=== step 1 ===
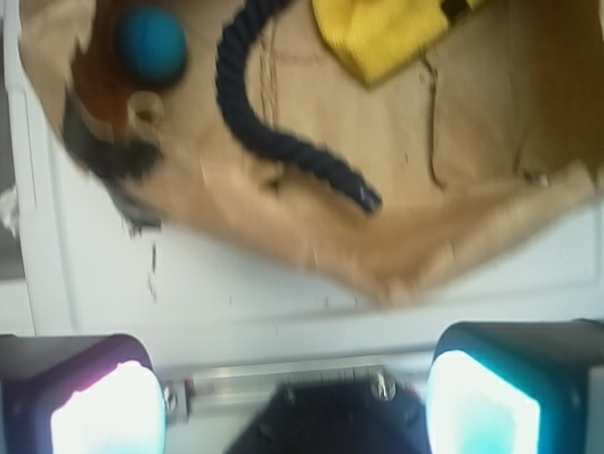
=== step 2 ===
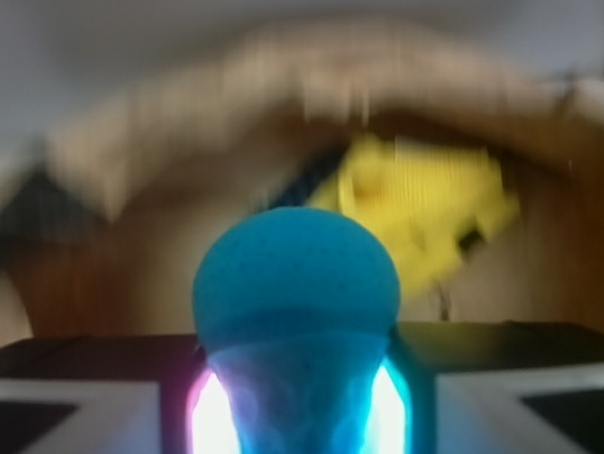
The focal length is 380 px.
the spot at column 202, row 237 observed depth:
21.5 cm.
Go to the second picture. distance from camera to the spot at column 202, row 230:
21.5 cm.
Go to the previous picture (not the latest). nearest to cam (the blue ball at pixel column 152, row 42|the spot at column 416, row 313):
The blue ball at pixel column 152, row 42.
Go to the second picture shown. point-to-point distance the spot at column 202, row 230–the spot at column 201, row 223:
0.5 cm.
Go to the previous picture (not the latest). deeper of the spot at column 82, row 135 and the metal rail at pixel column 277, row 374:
The metal rail at pixel column 277, row 374.
